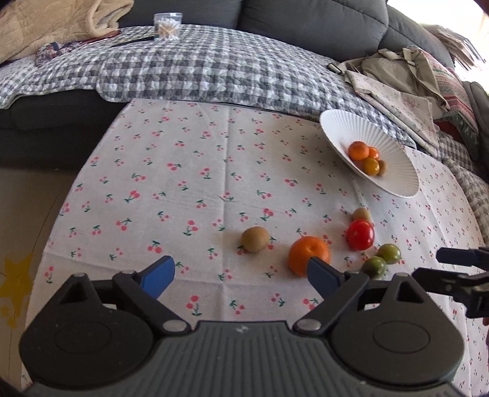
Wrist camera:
Q: Measuring horizontal pixel position from the image's left edge, is the brown fruit at (255, 239) nearer to that edge than the red tomato at (361, 234)?
A: yes
Q: If the image were flipped so that left becomes right, which side of the brown fruit at (255, 239) would the red tomato at (361, 234) be on, right or left?
A: left
Q: If you push the white ribbed bowl at (339, 131) toward the centre of the photo, on which side of it are you, left or right?
A: right
